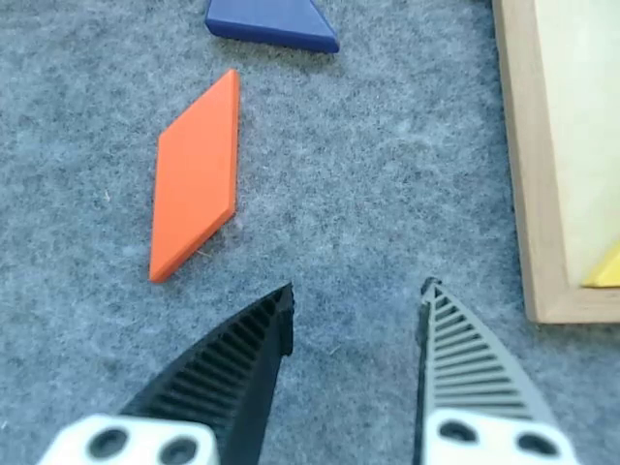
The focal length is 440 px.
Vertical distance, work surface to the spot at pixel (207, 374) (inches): 1.9
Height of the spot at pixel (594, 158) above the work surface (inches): 0.0
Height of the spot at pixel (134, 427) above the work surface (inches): 2.6
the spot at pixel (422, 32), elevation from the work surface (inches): 0.0
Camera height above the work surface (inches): 5.4
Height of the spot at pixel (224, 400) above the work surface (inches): 2.1
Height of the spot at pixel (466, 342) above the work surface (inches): 1.5
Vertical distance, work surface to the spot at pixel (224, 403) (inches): 2.1
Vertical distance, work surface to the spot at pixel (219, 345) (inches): 1.6
